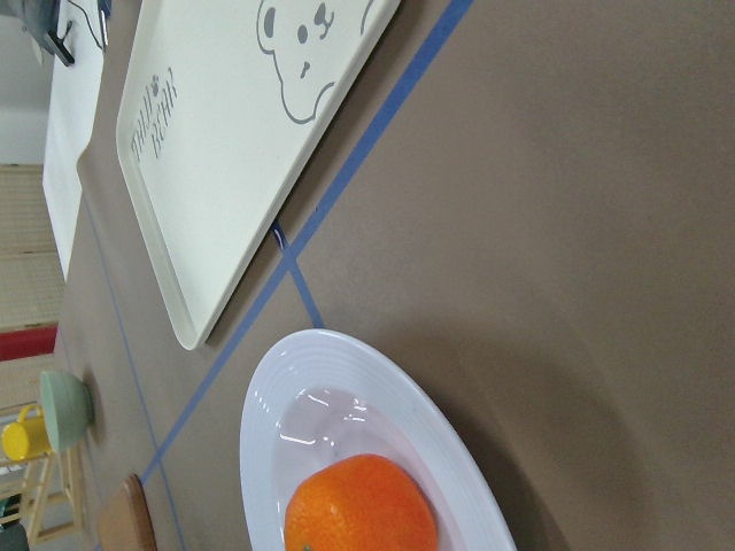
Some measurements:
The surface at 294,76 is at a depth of 0.307m.
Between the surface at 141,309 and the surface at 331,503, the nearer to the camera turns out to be the surface at 331,503.
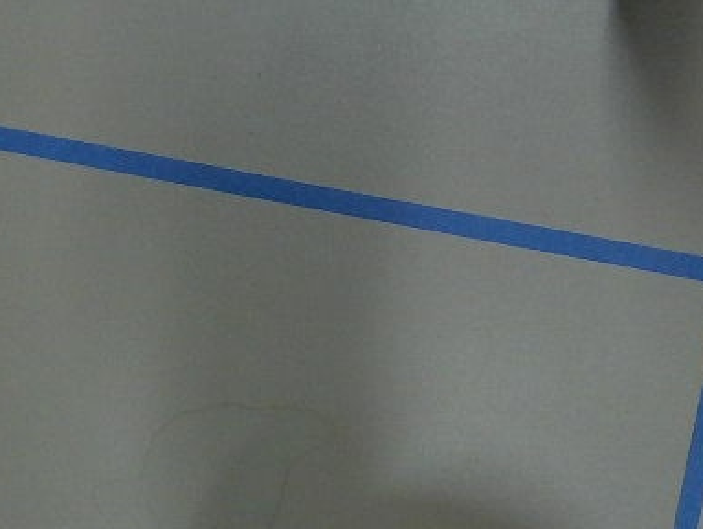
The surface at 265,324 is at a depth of 0.359m.
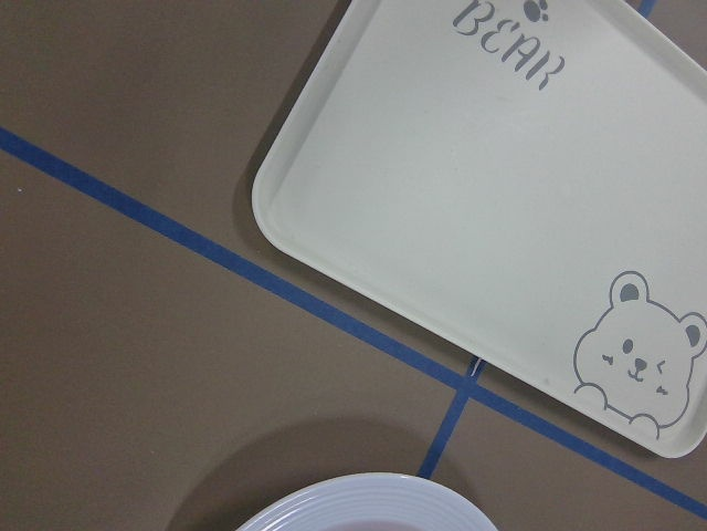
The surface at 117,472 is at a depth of 0.282m.
